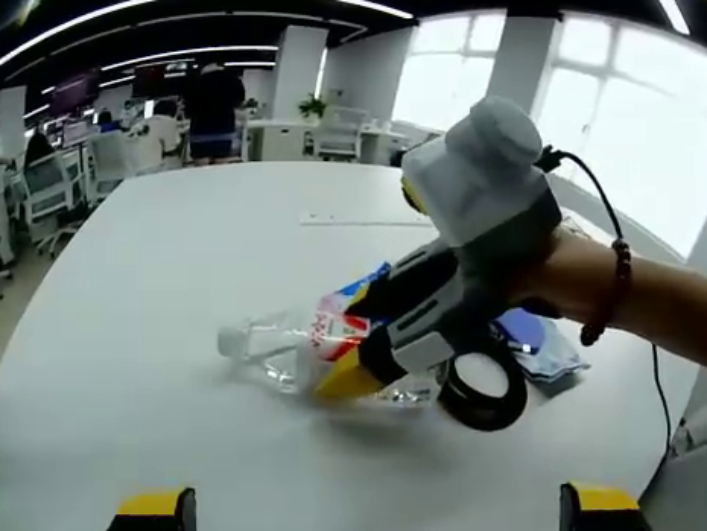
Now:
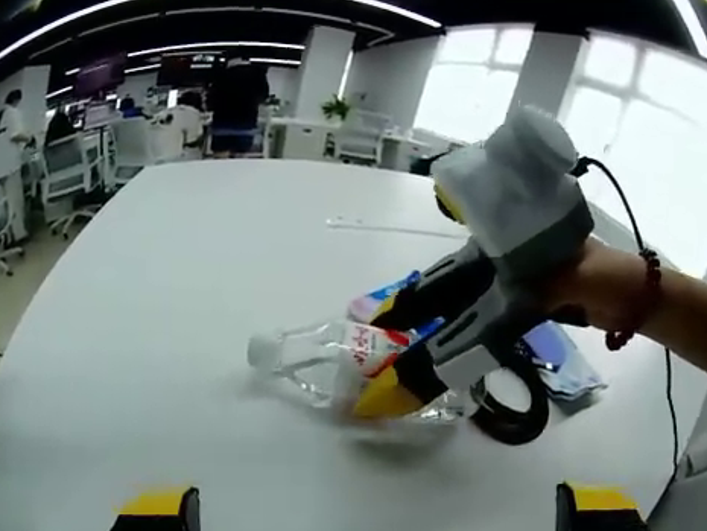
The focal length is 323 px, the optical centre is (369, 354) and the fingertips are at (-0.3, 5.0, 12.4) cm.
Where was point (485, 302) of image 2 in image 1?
[446, 290]
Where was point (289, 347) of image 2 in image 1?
[255, 337]
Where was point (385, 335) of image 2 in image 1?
[344, 321]
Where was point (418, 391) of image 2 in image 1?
[380, 375]
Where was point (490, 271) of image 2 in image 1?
[454, 261]
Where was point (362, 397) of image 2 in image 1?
[323, 381]
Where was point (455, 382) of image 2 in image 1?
[415, 367]
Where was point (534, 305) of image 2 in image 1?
[495, 294]
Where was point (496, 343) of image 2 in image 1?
[452, 329]
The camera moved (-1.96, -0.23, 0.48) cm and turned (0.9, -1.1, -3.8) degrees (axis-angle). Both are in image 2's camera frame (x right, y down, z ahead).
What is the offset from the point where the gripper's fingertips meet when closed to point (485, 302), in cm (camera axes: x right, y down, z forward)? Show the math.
Same point in image 1: (446, 290)
Lens distortion: too large to triangulate
Estimated depth ≈ 17.5 cm
Right of the camera ≈ 6.7 cm
Down from the camera ≈ -3.0 cm
Offset = (right, down, depth) - fingertips = (6.7, -3.0, 17.5) - (-0.3, 5.0, 12.4) = (7.0, -8.0, 5.1) cm
Between the fingers? no
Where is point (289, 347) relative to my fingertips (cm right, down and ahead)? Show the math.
Same point in image 1: (255, 337)
Lens distortion: too large to triangulate
Estimated depth ≈ 22.7 cm
Right of the camera = (x - centre x) * depth / focal length = (289 - 369) * 22.7 / 323 = -5.6 cm
Down from the camera = (y - centre y) * depth / focal length = (347 - 354) * 22.7 / 323 = -0.5 cm
Offset = (right, down, depth) - fingertips = (-5.6, -0.5, 22.7) - (-0.3, 5.0, 12.4) = (-5.3, -5.5, 10.3) cm
Between the fingers? no
